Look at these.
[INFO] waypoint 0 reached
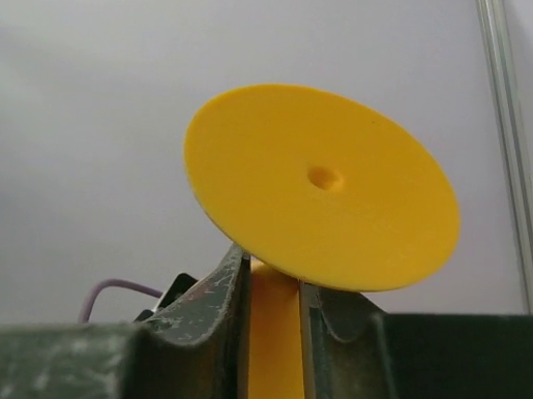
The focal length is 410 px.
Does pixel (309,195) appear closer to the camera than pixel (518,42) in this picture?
yep

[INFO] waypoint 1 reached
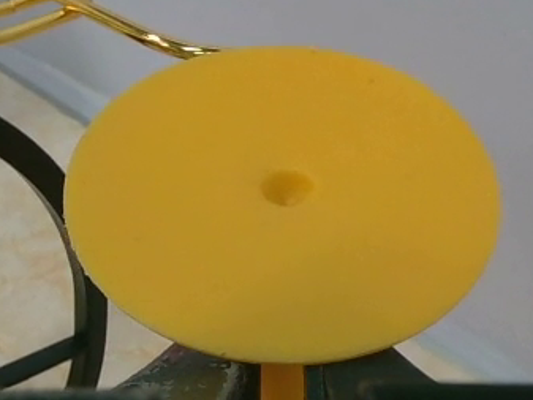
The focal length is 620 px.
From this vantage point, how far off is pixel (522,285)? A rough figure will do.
0.36 meters

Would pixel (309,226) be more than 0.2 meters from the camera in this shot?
nope

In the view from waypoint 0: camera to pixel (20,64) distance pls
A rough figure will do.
0.76 meters

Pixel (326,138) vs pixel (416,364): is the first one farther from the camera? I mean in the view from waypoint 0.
yep

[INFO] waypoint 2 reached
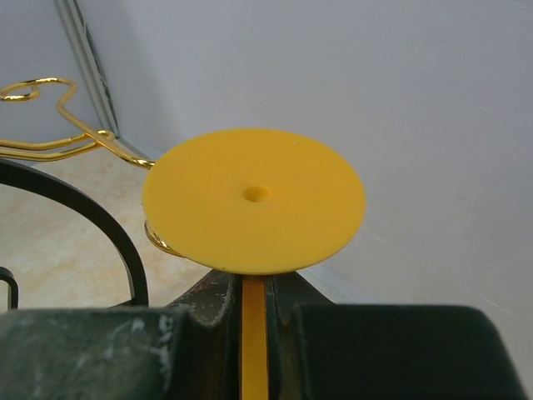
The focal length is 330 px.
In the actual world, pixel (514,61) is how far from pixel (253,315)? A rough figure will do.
0.21 meters

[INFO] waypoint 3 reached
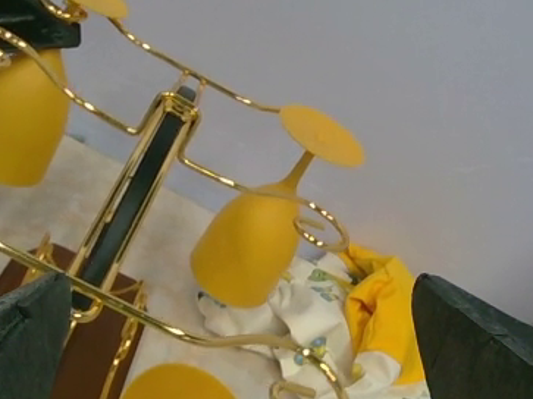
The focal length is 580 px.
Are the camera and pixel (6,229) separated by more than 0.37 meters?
yep

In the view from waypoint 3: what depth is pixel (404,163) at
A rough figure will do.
0.68 meters

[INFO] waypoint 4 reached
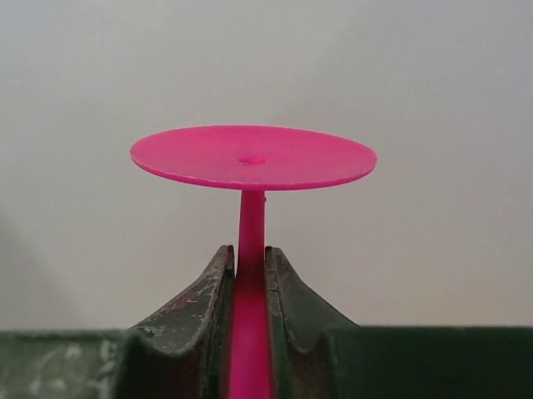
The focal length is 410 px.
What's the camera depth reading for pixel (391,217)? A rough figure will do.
0.57 meters

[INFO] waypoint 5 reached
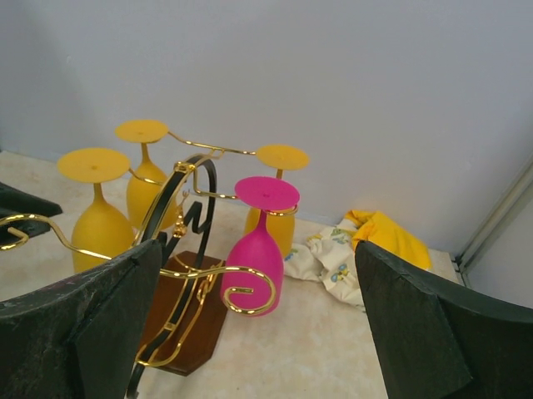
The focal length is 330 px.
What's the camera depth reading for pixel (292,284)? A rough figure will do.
0.61 meters

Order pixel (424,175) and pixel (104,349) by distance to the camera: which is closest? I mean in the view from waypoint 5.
pixel (104,349)

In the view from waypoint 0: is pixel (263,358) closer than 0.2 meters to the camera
yep

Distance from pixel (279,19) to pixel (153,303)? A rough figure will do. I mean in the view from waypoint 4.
0.53 meters

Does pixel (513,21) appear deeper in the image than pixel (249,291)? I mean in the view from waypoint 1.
yep

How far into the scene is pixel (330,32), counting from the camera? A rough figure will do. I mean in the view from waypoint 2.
0.27 meters

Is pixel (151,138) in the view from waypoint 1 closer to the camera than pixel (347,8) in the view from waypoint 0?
yep

